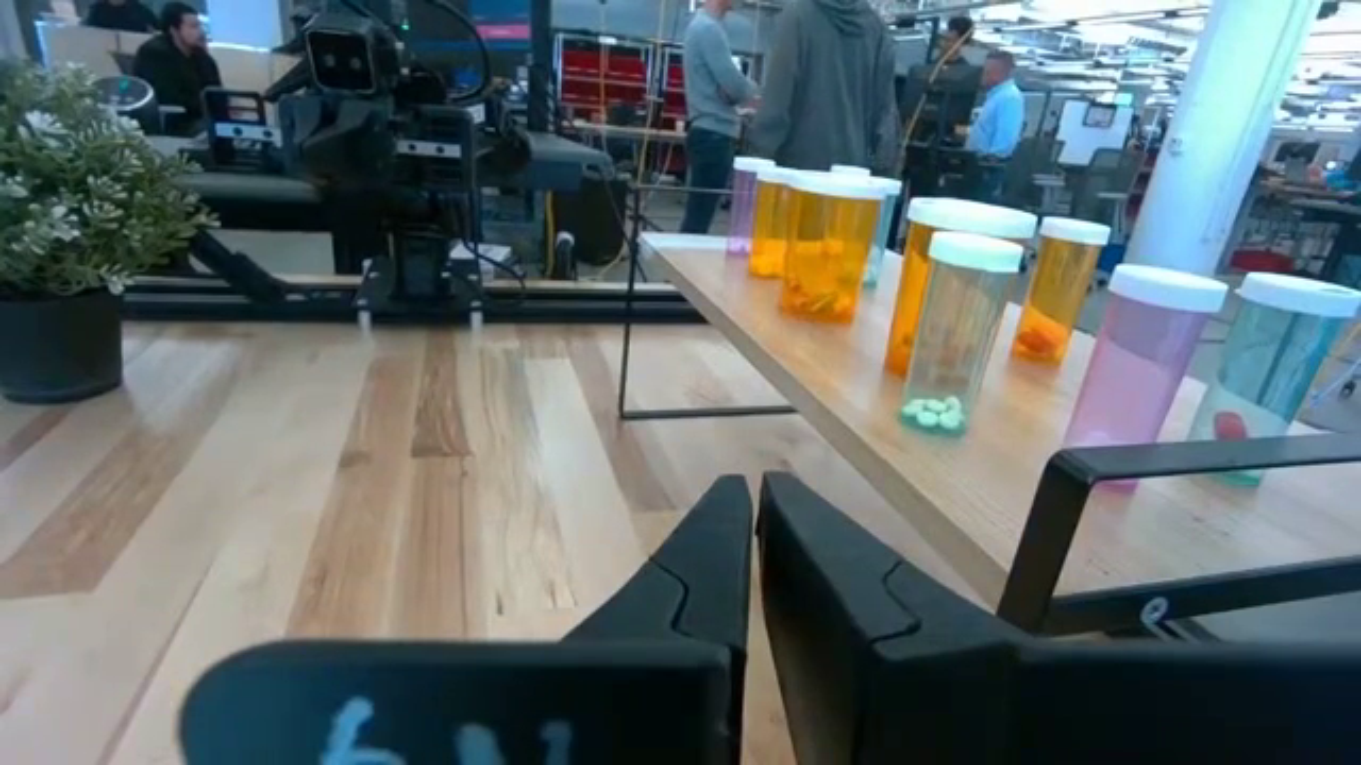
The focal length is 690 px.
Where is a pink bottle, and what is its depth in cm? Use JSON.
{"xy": [1164, 304], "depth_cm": 18.2}
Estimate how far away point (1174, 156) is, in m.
3.64
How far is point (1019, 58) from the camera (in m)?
3.75
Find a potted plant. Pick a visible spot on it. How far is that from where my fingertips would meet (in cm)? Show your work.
Where the fingertips would meet: pixel (756, 505), depth ≈ 10.9 cm
Potted plant: pixel (101, 215), depth ≈ 42.1 cm
Ahead = object depth − fingertip depth = 42.1 − 10.9 = 31.2 cm
Right of the fingertips ≈ -37.5 cm
Down from the fingertips ≈ -12.5 cm
Straight-line distance = √(ahead² + right² + down²) = √(31.2² + (-37.5)² + (-12.5)²) = 50.4 cm
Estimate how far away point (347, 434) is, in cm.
47.7
